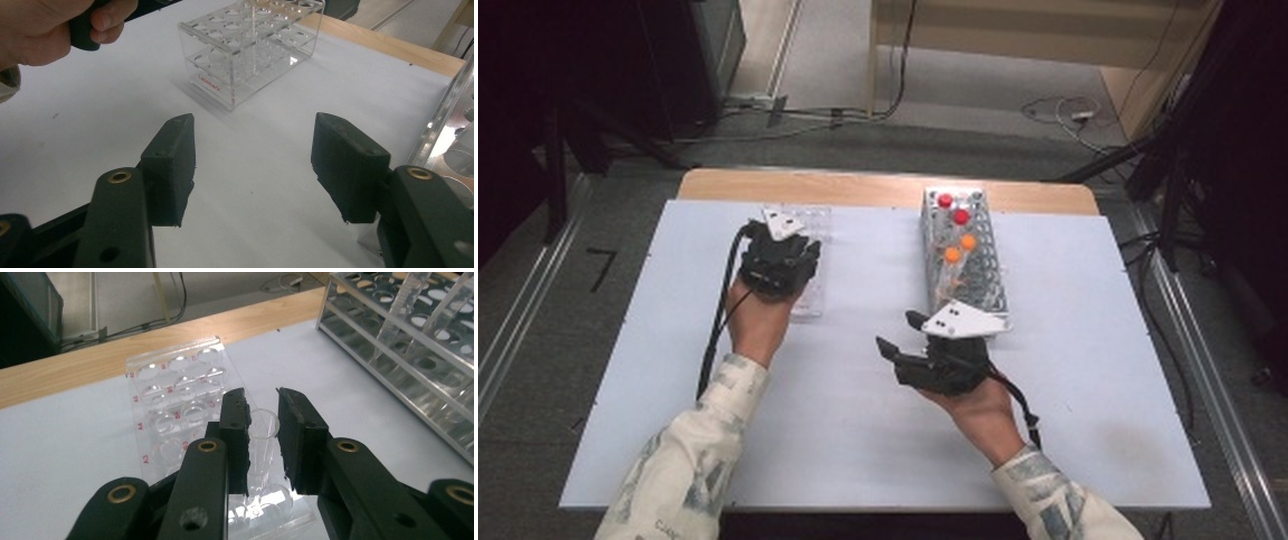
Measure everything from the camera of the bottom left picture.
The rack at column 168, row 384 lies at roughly 18 centimetres from the camera.
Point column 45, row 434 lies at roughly 24 centimetres from the camera.
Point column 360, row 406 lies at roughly 25 centimetres from the camera.
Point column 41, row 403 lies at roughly 26 centimetres from the camera.
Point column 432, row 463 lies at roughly 21 centimetres from the camera.
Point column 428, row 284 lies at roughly 25 centimetres from the camera.
